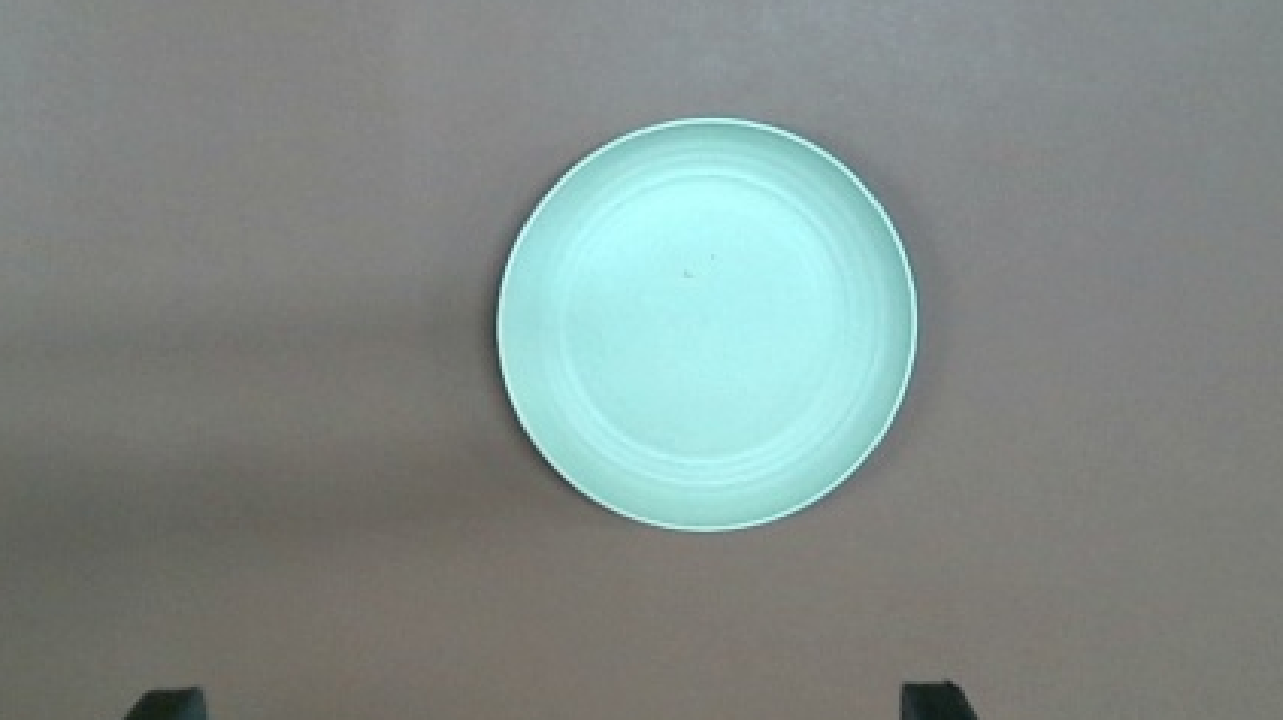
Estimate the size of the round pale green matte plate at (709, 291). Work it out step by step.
Real size ≈ 22.4 cm
Opposite edges: (497, 325), (915, 325)
Size in pixels = 915 - 497 = 418 px
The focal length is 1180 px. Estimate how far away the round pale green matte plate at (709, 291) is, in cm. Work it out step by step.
Depth = focal length * real size / size in pixels = 1180 * 22.4 / 418 = 63.2 cm
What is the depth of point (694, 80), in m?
0.63
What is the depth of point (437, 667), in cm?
67.2
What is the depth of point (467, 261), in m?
0.64
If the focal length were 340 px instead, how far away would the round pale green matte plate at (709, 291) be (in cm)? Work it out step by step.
Depth = focal length * real size / size in pixels = 340 * 22.4 / 418 = 18.2 cm
